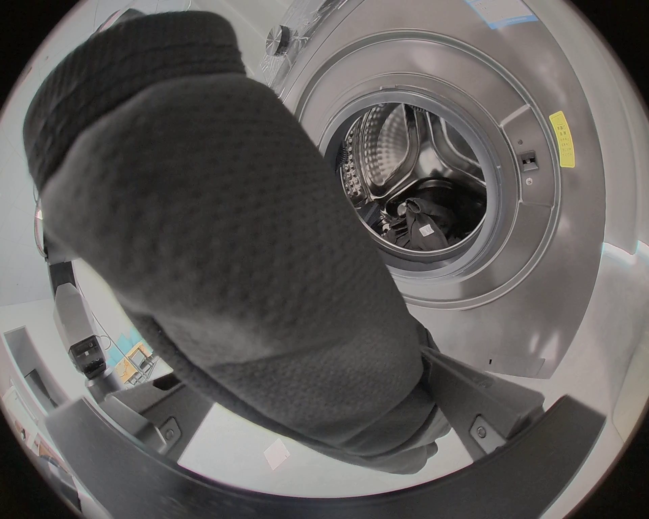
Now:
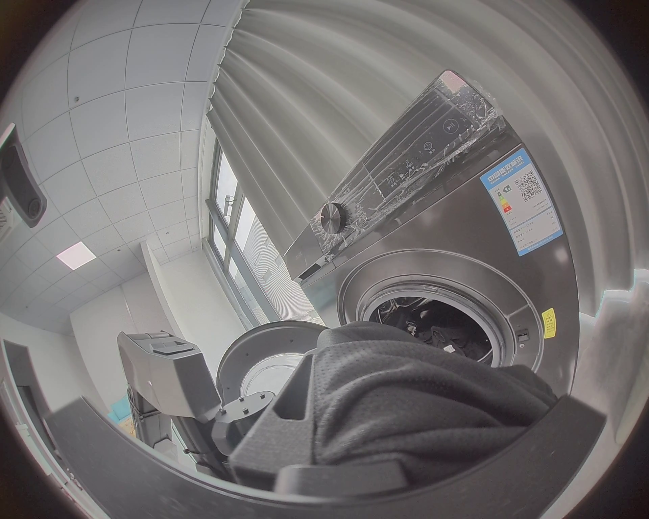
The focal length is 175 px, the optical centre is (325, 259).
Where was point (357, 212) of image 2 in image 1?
[299, 22]
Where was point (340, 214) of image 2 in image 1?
[282, 35]
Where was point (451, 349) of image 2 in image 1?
[429, 230]
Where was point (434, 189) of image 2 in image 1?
out of view
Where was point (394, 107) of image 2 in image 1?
out of view
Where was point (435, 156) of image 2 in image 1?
out of view
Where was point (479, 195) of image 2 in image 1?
out of view
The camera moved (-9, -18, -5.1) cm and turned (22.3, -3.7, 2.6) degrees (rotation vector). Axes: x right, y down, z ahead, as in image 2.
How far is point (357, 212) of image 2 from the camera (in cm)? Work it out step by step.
Match in image 1: (299, 22)
Lens distortion: too large to triangulate
Estimated depth: about 28.6 cm
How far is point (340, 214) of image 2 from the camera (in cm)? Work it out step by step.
Match in image 1: (282, 35)
Lens distortion: too large to triangulate
Estimated depth: about 30.1 cm
